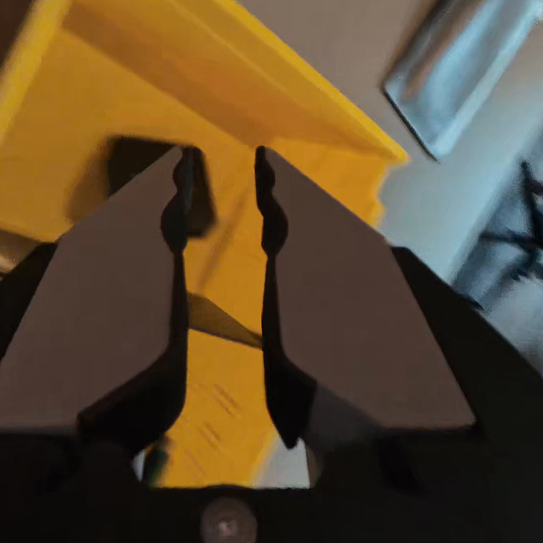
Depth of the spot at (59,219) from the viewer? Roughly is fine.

27 centimetres, roughly.

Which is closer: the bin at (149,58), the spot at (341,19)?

I'd say the bin at (149,58).

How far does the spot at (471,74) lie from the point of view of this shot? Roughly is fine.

It's 45 centimetres away.

